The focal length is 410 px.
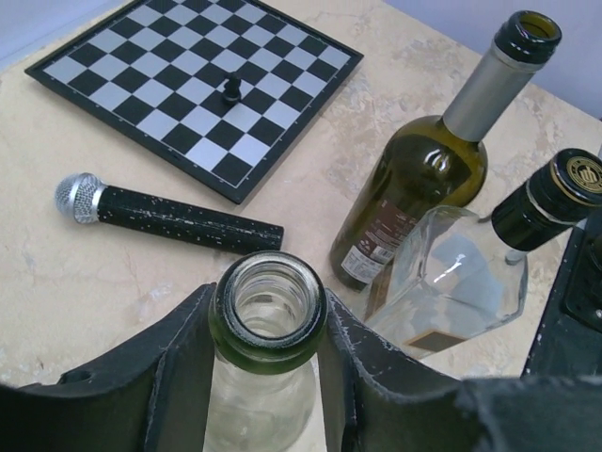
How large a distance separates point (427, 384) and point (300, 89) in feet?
1.681

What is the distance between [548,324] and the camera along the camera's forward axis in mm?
450

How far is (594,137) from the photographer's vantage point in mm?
624

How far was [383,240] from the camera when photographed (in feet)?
1.080

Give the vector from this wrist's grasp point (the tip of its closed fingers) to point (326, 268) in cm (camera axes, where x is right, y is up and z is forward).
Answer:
(4.0, -2.1, 29.1)

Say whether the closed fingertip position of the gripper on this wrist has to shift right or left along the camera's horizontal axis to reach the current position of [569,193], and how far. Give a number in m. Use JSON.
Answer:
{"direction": "right", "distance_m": 0.123}

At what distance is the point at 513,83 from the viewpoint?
0.699 feet

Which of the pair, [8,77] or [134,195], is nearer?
[134,195]

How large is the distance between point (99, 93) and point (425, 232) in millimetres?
421

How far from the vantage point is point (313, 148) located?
0.517 m

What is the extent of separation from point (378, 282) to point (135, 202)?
24.4cm

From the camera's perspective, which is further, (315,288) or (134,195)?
(134,195)

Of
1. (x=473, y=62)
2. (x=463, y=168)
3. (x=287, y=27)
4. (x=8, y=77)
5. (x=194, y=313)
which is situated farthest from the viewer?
(x=473, y=62)

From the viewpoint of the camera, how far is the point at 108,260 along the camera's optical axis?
40.1 cm

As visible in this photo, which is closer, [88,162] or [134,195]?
[134,195]

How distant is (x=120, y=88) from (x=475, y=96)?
419 mm

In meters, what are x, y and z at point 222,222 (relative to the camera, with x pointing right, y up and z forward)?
(-0.079, 0.003, 0.402)

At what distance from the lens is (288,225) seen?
45.6 cm

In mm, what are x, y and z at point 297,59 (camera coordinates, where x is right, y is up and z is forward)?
(-5, 231, 563)

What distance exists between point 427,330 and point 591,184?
0.471 feet

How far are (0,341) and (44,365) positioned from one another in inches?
1.86

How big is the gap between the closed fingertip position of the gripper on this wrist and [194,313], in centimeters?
4.1

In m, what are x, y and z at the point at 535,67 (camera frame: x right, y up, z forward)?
(0.117, 0.079, 0.204)

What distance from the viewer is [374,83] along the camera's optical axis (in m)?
0.598

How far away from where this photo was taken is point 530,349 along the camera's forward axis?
1.431ft

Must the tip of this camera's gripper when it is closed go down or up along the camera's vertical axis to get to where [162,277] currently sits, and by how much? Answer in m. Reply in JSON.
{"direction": "down", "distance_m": 0.026}

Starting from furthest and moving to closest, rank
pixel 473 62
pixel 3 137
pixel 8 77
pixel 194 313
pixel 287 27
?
pixel 473 62 > pixel 287 27 > pixel 8 77 > pixel 3 137 > pixel 194 313
